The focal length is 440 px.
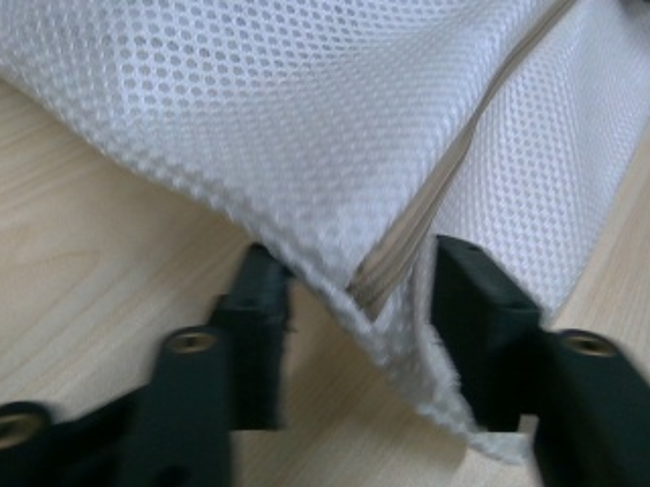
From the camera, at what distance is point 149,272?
0.136 m

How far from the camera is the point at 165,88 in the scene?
123 millimetres

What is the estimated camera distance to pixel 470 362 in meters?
0.078

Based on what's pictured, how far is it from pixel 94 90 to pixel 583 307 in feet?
0.575

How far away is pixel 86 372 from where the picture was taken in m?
0.119

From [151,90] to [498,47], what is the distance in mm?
124

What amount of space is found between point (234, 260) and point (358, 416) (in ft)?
0.201

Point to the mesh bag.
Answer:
(319,153)

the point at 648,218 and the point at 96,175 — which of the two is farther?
the point at 648,218

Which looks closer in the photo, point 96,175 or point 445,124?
point 445,124

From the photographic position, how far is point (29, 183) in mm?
143

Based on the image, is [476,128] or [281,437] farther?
[476,128]

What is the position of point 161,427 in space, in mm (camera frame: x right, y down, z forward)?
(-19, 22, 51)

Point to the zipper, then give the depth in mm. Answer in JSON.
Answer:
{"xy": [411, 230], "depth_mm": 115}

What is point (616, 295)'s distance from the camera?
16.7 centimetres

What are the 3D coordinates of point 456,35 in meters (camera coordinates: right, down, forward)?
(0.047, -0.075, 0.158)

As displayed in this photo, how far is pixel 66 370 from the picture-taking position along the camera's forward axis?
0.118 meters

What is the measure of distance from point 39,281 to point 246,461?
79 millimetres

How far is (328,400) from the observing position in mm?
127
